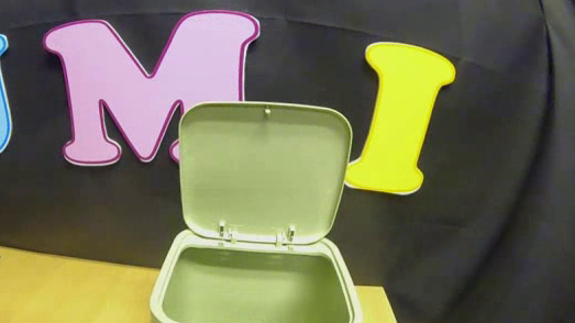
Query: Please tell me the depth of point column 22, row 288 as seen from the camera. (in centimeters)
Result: Roughly 57.9 cm.
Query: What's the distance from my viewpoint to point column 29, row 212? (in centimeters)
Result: 64.3 cm, roughly.
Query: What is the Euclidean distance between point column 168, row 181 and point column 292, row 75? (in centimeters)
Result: About 30.7 cm, straight-line.
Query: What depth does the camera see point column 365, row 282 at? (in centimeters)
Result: It's 76.4 cm away.
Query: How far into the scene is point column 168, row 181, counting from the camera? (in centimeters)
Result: Point column 168, row 181 sits about 62.0 cm away.
